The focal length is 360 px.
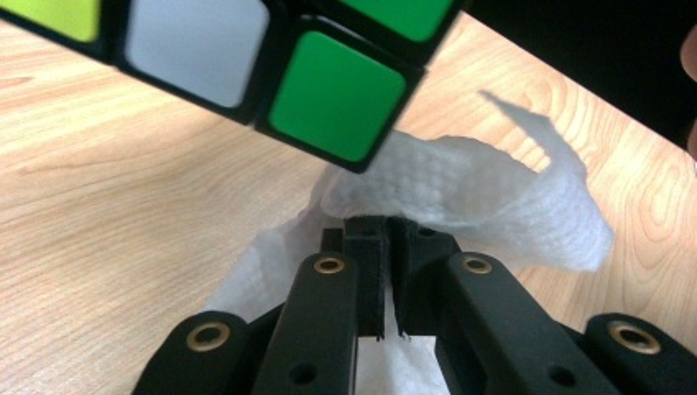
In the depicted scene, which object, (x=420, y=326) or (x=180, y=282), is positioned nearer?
(x=420, y=326)

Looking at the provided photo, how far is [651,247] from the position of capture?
0.218 meters

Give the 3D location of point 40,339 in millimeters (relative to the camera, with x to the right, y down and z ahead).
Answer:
(-95, 43, 109)

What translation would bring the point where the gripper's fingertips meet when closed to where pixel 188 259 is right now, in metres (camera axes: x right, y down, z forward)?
(-0.071, 0.016, 0.023)

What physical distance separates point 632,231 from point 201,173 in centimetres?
25.6

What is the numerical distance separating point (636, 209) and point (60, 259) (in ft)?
1.048

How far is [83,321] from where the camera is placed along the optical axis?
11.5 cm

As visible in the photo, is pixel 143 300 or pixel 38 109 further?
pixel 38 109

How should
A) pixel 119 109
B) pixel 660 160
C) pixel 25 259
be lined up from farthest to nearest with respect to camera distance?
pixel 660 160
pixel 119 109
pixel 25 259

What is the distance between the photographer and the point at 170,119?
179mm

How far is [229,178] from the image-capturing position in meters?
0.166

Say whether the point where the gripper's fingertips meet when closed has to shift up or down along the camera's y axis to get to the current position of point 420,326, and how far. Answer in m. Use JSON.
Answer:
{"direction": "down", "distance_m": 0.021}

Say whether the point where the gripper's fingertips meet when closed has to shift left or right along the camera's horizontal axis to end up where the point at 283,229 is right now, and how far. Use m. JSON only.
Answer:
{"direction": "left", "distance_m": 0.037}

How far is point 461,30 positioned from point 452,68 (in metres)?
0.088

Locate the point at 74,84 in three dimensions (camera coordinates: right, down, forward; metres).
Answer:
(-0.137, -0.057, 0.177)

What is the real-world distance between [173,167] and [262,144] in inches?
1.74

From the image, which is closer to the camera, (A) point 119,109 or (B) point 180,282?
(B) point 180,282

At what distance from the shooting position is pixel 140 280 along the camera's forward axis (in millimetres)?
127

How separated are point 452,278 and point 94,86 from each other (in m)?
0.200

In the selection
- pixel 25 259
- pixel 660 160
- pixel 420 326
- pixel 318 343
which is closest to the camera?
pixel 318 343

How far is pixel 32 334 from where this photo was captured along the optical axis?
0.109 metres

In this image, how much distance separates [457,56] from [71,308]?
318mm

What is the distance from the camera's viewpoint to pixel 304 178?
0.178 m

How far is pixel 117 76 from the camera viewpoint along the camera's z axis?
0.617ft

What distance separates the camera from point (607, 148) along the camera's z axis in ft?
0.930

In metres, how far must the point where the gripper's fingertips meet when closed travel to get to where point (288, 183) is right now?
0.073

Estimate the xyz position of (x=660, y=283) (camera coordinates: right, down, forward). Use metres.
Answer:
(0.175, 0.048, 0.199)
